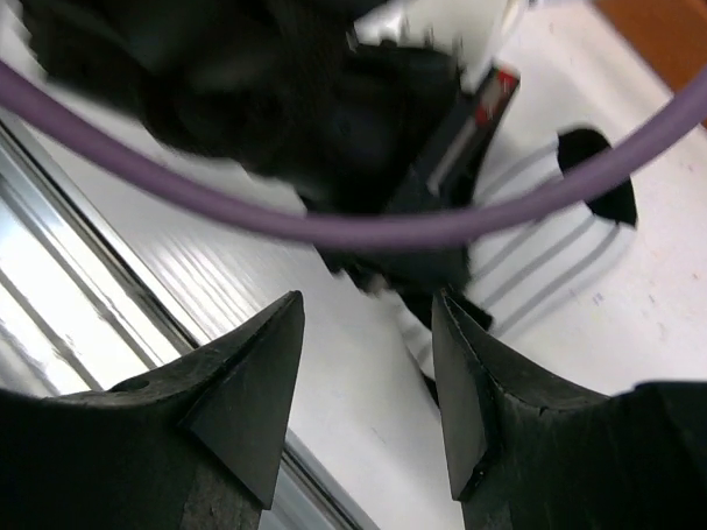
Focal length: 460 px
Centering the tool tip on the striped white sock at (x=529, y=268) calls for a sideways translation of 9 centimeters to the right.
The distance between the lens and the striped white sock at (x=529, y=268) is 26 centimeters.
